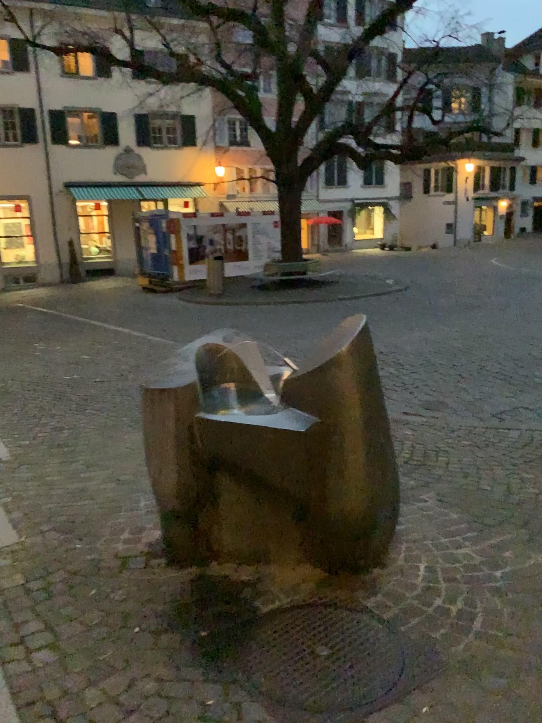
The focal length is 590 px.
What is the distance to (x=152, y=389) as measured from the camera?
272cm

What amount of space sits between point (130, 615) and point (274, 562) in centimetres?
71

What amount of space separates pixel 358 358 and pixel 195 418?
786 millimetres

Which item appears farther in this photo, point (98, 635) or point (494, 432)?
point (494, 432)

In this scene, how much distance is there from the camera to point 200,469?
278 cm

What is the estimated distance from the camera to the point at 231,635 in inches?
92.0

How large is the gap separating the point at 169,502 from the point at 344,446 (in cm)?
89

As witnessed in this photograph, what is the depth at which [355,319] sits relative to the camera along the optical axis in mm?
2582

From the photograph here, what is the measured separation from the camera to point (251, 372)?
3127 mm

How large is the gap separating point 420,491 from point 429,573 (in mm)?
1003

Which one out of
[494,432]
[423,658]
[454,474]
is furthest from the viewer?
[494,432]

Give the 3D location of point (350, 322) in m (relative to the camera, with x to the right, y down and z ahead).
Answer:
(0.35, -0.14, 2.58)

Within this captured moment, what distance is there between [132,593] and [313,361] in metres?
1.29

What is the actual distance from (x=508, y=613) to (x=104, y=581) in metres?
1.75

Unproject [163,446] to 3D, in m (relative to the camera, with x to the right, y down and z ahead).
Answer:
(-0.48, 0.42, 2.72)

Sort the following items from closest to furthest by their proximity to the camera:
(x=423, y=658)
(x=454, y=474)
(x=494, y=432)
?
1. (x=423, y=658)
2. (x=454, y=474)
3. (x=494, y=432)

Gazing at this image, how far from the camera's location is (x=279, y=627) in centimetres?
239

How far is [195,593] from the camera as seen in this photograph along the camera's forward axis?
8.61 ft

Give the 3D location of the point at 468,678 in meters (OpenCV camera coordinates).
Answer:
(0.69, 1.13, 2.07)

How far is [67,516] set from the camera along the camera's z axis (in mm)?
3389

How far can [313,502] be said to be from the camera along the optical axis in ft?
8.57

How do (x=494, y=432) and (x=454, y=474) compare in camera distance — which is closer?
(x=454, y=474)
